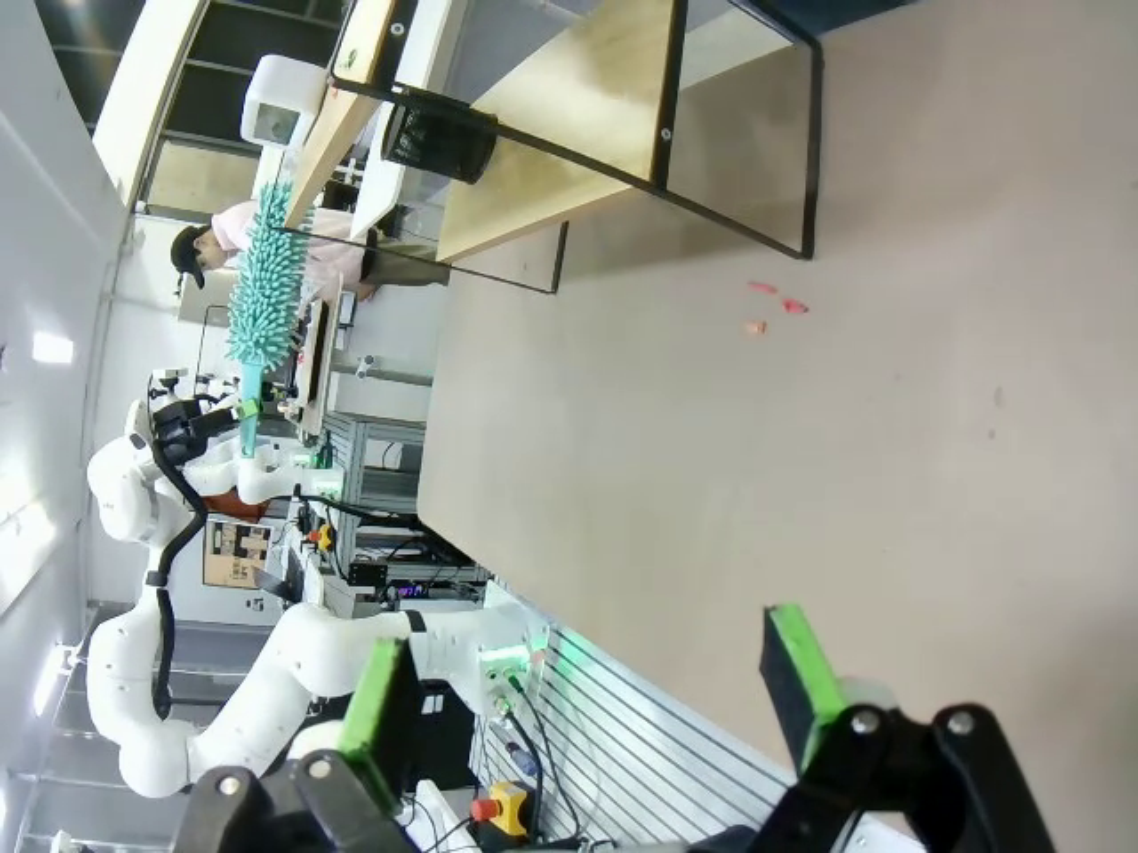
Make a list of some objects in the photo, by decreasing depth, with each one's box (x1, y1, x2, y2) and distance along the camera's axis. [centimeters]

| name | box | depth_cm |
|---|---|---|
| red emergency stop button | [469, 800, 501, 823] | 93.2 |
| white plastic device | [240, 55, 327, 149] | 50.2 |

